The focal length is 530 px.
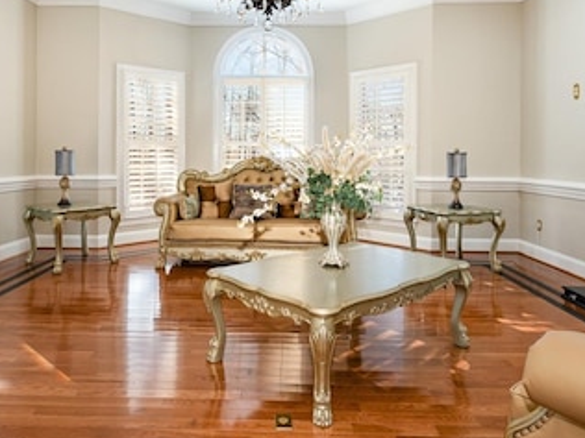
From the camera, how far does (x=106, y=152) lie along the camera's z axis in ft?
20.5

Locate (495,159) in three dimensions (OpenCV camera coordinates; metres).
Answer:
(2.35, -0.72, 6.22)

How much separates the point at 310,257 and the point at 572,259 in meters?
3.10

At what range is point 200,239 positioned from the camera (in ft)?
17.0

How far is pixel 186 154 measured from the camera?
7.09 meters

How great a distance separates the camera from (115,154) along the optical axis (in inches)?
249

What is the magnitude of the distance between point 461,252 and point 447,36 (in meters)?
2.49

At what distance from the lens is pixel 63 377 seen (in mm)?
2803

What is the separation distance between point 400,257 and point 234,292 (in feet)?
3.86

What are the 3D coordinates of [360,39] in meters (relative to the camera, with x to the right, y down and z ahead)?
(0.89, -2.40, 6.82)

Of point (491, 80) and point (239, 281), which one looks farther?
point (491, 80)

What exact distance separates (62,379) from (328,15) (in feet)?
18.8

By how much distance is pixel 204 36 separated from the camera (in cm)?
696

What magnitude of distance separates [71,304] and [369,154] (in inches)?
103

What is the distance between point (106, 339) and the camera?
3368 millimetres

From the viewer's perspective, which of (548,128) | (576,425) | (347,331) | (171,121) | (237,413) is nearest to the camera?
(576,425)

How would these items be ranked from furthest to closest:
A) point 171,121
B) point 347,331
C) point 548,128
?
1. point 171,121
2. point 548,128
3. point 347,331

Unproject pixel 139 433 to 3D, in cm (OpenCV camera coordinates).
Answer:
(-65, 90, 229)

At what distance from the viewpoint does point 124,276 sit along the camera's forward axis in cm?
498

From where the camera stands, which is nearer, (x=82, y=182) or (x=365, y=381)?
(x=365, y=381)

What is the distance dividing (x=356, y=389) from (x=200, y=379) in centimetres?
80

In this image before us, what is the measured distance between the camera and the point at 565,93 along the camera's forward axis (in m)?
5.23

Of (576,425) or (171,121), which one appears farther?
(171,121)
